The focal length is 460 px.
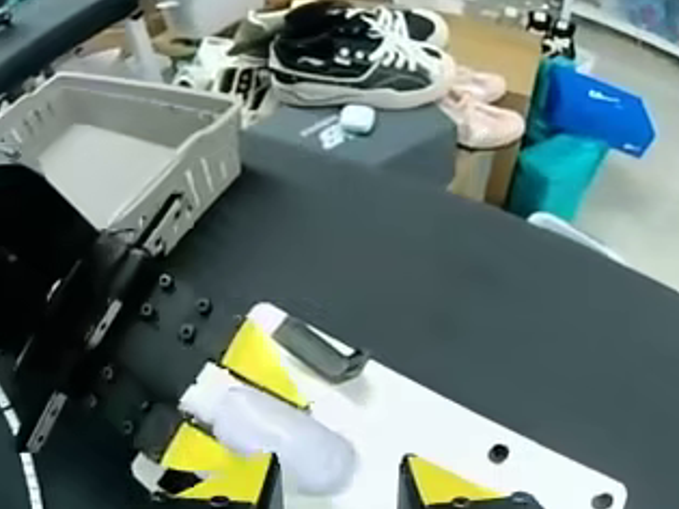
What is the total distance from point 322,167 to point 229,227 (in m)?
0.110

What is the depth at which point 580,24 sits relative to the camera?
240.3 cm

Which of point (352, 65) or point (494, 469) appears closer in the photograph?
point (494, 469)

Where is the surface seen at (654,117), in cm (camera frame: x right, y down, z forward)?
(152.9, -70.1, 177.0)

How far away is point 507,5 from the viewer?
2.483 m

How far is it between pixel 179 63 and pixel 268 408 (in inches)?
66.60

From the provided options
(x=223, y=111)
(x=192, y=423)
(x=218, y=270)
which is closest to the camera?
(x=192, y=423)

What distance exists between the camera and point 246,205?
41.4 centimetres

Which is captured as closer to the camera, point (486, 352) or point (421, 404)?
point (421, 404)

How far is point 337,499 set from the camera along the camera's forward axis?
24.5cm

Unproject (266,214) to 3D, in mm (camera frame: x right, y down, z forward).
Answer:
(-66, -36, 406)

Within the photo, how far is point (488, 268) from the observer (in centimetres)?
35.3

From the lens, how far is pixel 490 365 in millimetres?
301

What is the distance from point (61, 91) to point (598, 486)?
716mm

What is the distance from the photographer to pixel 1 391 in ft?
0.999

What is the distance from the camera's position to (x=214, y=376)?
0.156 m

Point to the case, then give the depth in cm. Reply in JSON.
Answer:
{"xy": [272, 425], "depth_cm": 13.7}

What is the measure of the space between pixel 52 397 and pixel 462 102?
2.634ft
